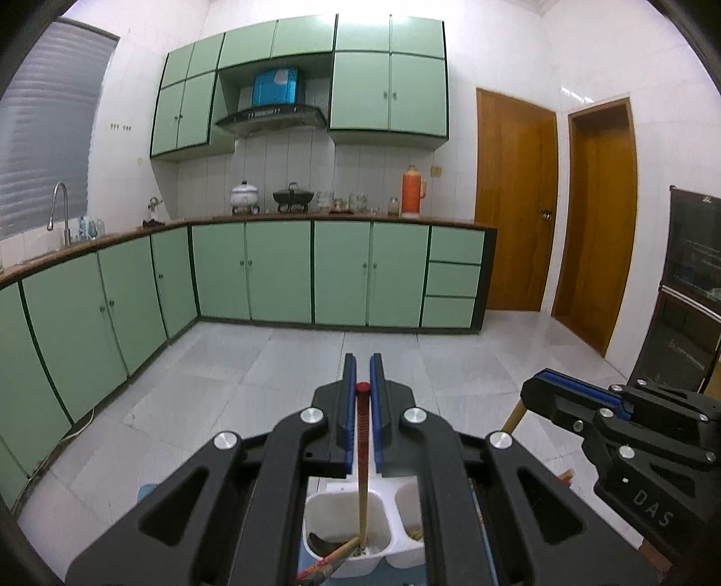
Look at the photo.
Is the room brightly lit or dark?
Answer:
Brightly lit
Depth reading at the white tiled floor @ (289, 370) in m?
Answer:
1.42 m.
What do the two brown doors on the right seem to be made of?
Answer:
Wood
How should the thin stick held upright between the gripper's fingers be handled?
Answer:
Grip it gently but firmly so it doesn't slip or snap.
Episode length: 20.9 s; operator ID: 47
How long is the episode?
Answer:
The episode is 20.9 s long.
